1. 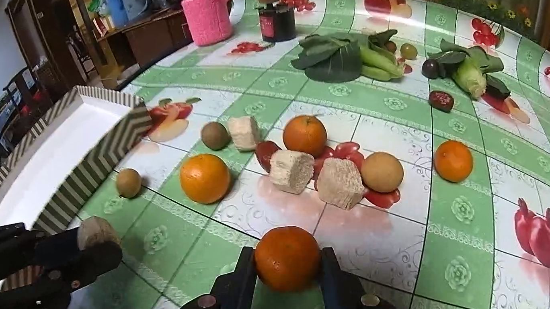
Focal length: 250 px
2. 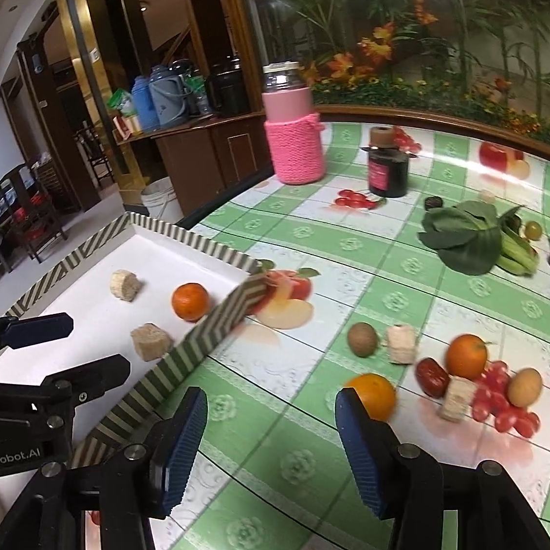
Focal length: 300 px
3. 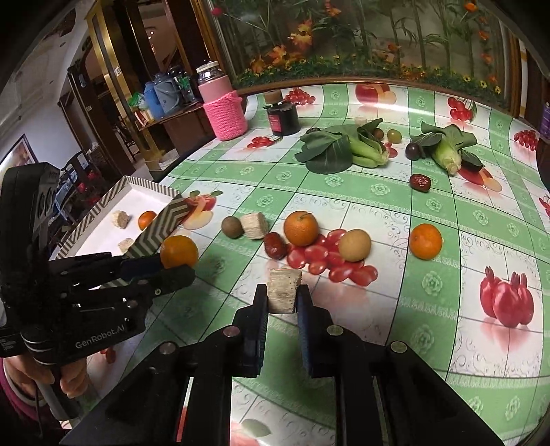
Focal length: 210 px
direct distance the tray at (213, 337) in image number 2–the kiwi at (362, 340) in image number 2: 11 centimeters
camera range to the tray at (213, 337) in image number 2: 22 centimeters
